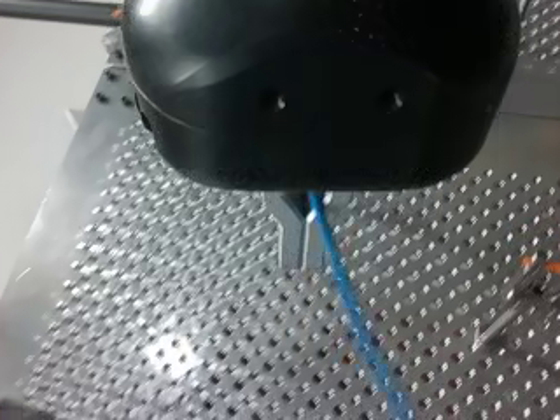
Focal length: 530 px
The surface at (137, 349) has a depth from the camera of 43.1 cm.
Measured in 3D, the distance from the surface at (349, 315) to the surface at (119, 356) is 19.0 cm.
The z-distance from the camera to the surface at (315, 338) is 42.5 cm.
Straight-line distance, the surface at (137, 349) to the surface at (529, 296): 31.7 cm.
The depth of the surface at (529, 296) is 42.6 cm.
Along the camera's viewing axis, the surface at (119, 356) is 42.9 cm out.
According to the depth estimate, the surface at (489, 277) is 42.7 cm from the camera.
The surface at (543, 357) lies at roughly 40.4 cm from the camera.
